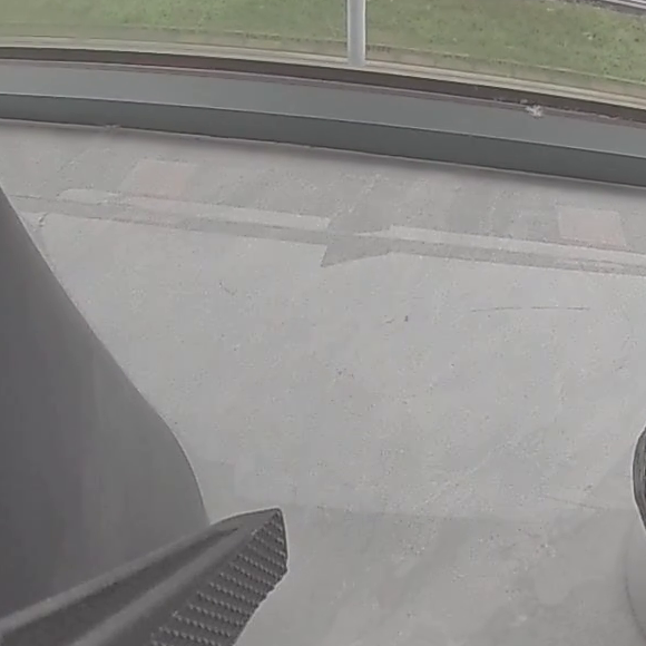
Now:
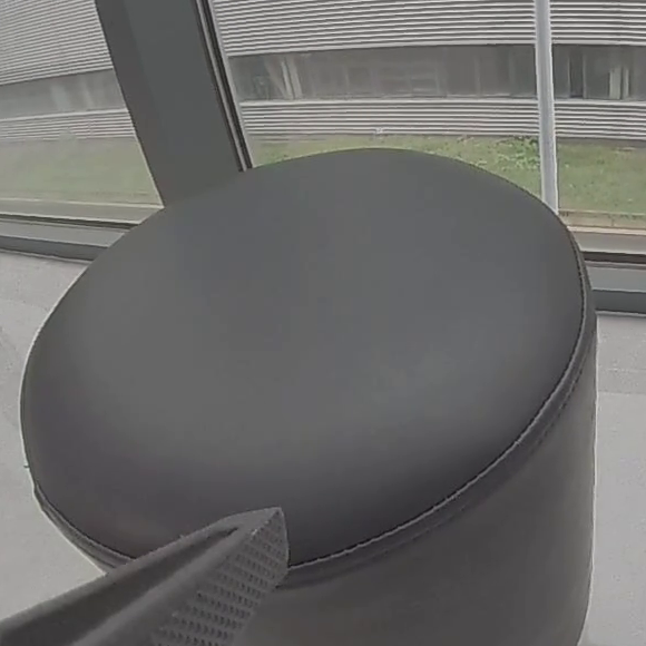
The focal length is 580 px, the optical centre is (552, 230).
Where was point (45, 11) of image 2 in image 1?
out of view
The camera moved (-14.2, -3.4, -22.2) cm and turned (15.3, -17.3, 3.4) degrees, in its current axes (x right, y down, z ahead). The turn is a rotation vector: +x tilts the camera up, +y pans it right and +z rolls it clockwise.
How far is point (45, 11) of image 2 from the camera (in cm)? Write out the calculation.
In image 1: out of view, so can't triangulate
Estimated depth ≈ 81.9 cm
